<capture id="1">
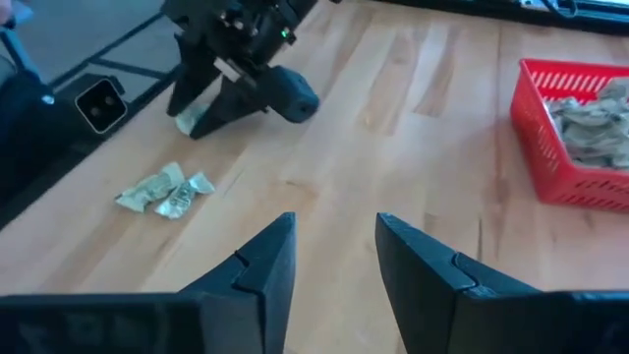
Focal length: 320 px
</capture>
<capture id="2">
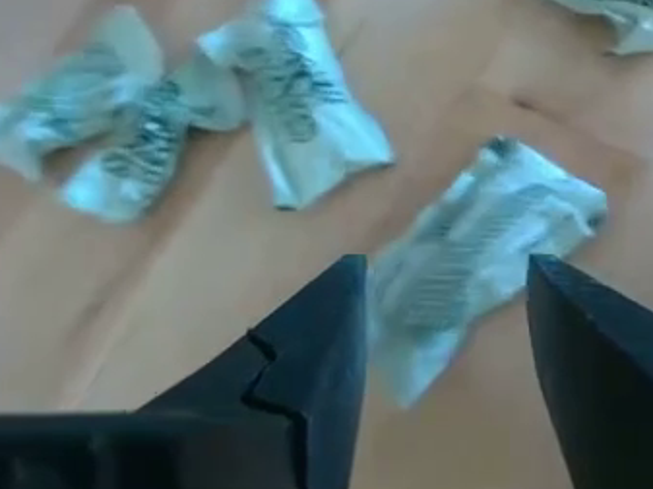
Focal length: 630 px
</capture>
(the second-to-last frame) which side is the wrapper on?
Left.
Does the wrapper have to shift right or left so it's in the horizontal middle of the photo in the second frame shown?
Left.
